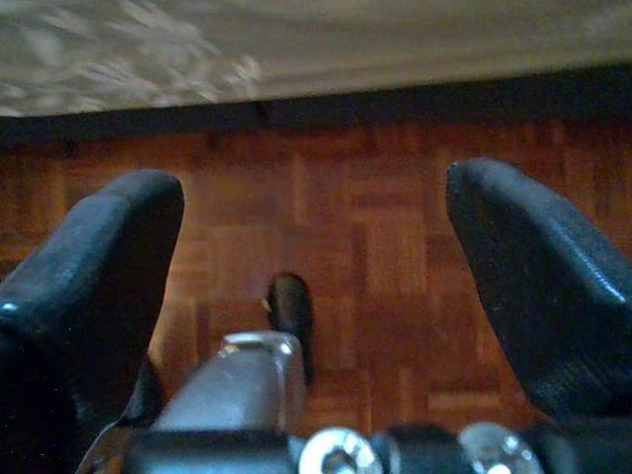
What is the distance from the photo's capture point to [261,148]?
0.676m

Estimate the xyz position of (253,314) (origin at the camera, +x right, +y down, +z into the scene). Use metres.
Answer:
(-0.103, 0.141, 0.682)

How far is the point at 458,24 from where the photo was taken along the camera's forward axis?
1.186 ft

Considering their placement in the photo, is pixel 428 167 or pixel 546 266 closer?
pixel 546 266

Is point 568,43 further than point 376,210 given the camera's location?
No

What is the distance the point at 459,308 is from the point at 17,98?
68.2 cm

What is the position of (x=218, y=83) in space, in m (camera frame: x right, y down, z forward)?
(-0.106, -0.168, 0.444)

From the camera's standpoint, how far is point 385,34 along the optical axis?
372 millimetres

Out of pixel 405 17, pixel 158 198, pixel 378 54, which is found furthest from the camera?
pixel 378 54

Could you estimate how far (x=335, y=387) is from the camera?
677 mm

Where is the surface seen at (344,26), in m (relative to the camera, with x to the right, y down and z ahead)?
(0.029, -0.188, 0.359)

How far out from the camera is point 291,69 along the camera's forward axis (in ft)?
1.384

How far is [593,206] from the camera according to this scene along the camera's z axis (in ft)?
2.188

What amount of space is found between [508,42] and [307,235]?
405mm

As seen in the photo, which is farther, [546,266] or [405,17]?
[405,17]

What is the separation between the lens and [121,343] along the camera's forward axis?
6.8 centimetres

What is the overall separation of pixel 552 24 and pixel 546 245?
1.351 feet

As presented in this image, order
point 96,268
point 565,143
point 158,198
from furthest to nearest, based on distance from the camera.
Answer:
1. point 565,143
2. point 158,198
3. point 96,268

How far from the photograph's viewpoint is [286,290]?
2.176 feet

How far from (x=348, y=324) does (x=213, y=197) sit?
0.317 metres

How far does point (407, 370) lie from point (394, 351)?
1.59 inches

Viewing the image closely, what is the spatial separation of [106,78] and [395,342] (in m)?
0.564

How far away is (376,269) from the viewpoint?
675 mm
